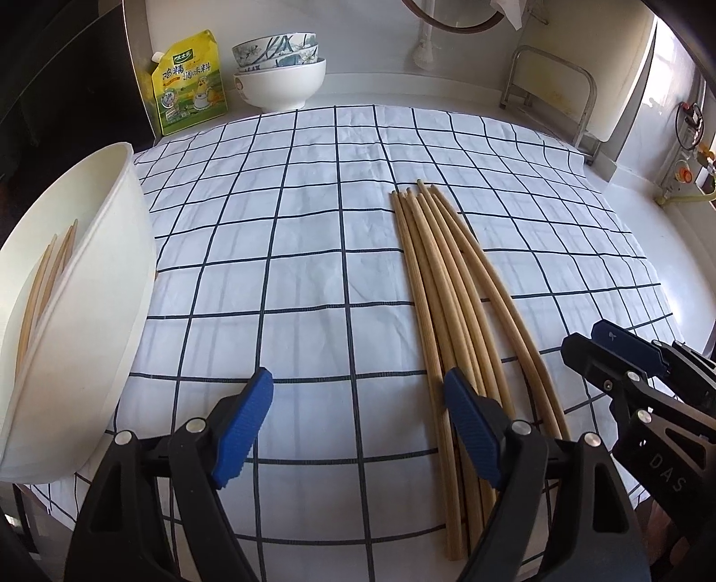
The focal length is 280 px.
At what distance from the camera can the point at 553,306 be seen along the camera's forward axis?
150 mm

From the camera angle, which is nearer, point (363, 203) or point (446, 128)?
point (363, 203)

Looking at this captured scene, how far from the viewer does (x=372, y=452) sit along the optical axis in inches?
4.19

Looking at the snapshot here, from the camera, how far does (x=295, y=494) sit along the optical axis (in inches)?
3.72

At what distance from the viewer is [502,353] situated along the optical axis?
0.434 feet

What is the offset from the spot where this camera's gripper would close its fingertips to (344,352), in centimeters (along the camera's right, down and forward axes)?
(-0.6, -1.0, 0.2)

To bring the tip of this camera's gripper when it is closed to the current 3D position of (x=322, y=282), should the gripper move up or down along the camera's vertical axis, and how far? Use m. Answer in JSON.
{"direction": "up", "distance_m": 0.045}

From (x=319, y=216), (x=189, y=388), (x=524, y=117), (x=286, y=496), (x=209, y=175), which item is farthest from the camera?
(x=524, y=117)

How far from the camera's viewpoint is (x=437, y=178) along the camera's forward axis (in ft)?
0.718

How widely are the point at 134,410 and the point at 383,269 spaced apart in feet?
0.558

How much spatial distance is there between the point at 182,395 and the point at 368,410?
0.314ft

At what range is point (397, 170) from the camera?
22.3cm

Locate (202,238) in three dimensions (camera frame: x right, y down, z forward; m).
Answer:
(-0.114, -0.045, 0.175)

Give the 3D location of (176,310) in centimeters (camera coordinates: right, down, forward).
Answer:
(-11.3, 0.6, 14.3)

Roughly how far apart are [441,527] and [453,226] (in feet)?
0.590

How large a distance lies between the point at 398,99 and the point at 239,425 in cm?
48.7

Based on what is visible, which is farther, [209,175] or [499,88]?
[499,88]

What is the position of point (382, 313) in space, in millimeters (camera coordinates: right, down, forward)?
(13, 7, 144)

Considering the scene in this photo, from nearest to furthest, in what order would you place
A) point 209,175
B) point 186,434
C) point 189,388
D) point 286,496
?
point 186,434 < point 286,496 < point 189,388 < point 209,175

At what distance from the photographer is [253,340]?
13.5 centimetres

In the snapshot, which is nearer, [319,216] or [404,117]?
[319,216]

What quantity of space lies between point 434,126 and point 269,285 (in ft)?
0.898

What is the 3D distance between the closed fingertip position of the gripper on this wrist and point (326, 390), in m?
0.018

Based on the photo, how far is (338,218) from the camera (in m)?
0.183

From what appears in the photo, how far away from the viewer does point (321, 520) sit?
0.289 feet

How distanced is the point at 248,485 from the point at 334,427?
50mm

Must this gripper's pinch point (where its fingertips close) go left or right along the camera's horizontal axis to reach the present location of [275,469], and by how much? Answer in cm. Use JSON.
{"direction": "left", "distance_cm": 3.6}
